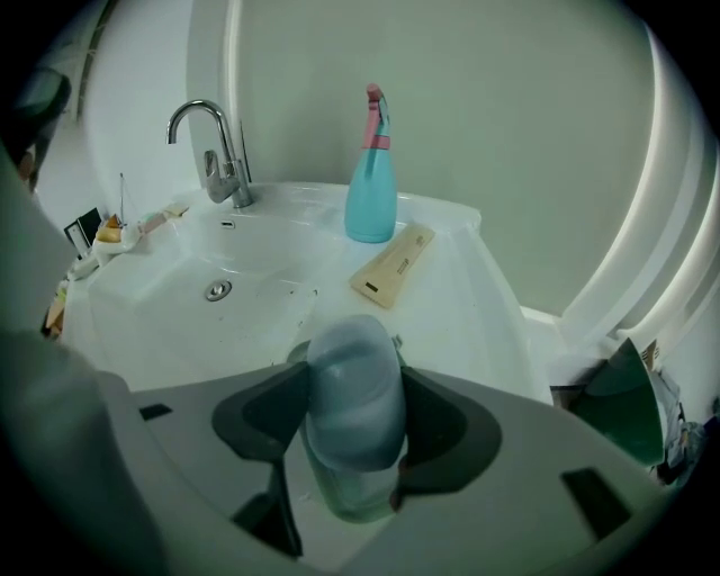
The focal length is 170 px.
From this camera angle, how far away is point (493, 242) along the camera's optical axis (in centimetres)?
47.8

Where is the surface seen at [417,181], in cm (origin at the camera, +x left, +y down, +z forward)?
(-16.6, -30.0, 43.3)

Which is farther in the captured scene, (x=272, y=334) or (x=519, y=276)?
(x=519, y=276)

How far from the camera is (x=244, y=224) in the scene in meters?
0.30

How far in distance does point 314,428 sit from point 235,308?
1.017 feet

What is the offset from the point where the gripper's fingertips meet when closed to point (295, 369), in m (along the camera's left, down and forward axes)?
(0.026, -0.010, -0.029)

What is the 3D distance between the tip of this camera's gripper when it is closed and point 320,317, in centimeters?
5.1

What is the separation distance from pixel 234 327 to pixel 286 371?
27.0 cm

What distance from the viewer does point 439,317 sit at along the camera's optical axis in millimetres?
142

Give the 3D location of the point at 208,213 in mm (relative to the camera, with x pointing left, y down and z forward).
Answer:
(375, -179, 319)

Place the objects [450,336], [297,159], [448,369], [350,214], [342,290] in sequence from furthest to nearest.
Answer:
[297,159]
[350,214]
[342,290]
[450,336]
[448,369]

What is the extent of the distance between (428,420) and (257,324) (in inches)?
11.62

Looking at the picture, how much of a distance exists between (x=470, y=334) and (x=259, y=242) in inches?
14.81

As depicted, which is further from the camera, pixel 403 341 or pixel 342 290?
pixel 342 290

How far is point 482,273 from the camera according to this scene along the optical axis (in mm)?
190

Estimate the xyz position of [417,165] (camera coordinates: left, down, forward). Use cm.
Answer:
(-16.0, -33.3, 40.3)

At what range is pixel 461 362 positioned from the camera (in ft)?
0.35

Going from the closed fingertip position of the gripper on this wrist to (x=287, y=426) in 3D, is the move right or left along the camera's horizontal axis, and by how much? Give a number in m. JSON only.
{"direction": "left", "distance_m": 0.029}

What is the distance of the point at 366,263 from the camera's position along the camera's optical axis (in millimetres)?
206

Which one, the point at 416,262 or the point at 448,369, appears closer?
the point at 448,369

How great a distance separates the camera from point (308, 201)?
1.077ft

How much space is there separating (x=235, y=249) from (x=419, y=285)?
0.39m

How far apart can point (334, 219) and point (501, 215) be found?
0.51 meters

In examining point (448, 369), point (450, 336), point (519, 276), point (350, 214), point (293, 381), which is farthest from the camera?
point (519, 276)

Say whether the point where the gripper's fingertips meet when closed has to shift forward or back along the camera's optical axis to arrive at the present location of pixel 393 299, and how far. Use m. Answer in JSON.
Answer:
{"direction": "forward", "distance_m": 0.053}

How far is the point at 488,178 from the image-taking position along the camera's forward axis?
362mm

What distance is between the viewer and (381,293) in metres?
0.16
